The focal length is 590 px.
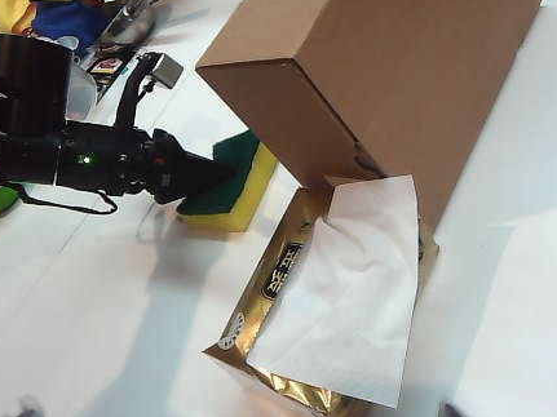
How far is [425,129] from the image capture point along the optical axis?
377mm

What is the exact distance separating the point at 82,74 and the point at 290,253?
62.6cm

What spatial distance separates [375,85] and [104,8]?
87.1 cm

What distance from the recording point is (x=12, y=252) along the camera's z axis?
0.747 meters

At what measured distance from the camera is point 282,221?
0.408m

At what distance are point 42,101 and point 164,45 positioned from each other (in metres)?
0.437

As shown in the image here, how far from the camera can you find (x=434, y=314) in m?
0.367

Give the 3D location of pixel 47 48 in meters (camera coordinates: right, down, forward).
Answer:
(-0.180, -0.125, 0.462)

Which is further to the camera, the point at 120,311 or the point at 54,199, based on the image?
the point at 54,199

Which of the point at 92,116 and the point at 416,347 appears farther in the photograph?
the point at 92,116

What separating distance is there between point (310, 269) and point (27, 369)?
0.359 metres

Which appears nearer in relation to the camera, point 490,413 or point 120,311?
point 490,413

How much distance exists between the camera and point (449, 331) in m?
0.356

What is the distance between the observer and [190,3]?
36.29 inches

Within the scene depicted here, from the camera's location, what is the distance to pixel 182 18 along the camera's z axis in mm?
898

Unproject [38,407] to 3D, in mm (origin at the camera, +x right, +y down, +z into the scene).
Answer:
(-212, 175, 538)

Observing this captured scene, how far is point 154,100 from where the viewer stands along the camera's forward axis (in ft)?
2.564

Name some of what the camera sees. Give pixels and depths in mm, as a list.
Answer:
- tissue pack [330, 314]: 339 mm
- box [381, 17]: 334 mm
